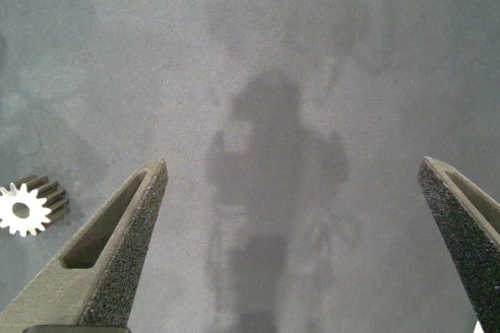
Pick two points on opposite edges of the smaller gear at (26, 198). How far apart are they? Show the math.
Physical size ≈ 4.7 cm
Edges: (19, 181), (41, 230)
Apparent size = sqrt((41 - 19)^2 + (230 - 181)^2) = 54 px
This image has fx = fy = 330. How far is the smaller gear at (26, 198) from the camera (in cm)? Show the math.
Depth = focal length * physical size / apparent size = 330 * 4.7 / 54 = 28.7 cm
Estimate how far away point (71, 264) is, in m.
0.080
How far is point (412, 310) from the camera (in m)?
0.362
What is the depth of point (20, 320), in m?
0.064
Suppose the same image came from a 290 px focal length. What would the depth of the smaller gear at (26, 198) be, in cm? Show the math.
Depth = focal length * physical size / apparent size = 290 * 4.7 / 54 = 25.2 cm
